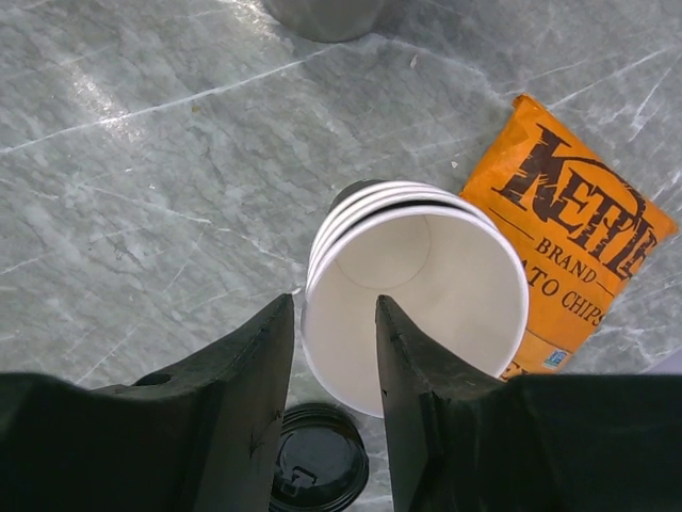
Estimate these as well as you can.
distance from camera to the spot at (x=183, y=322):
0.330 m
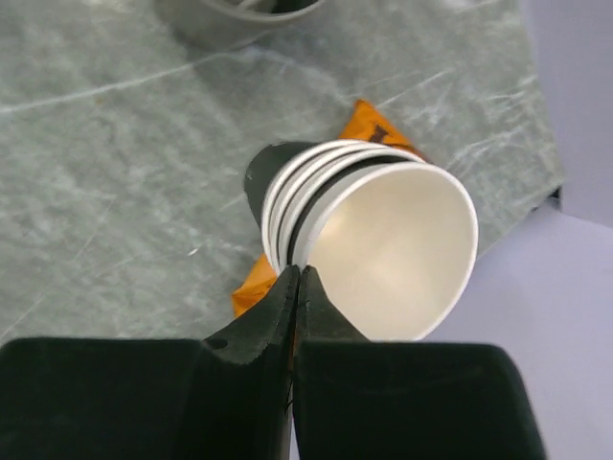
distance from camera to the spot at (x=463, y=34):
0.388 m
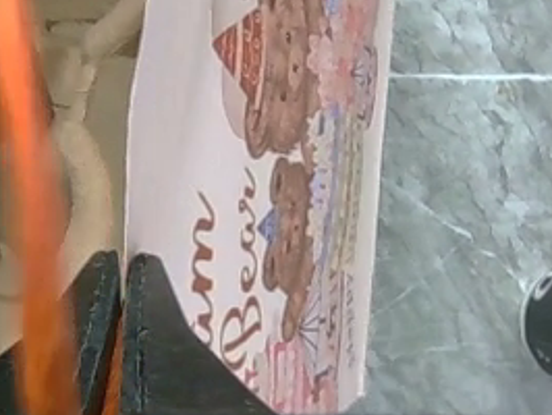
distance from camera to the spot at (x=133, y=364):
0.092 m
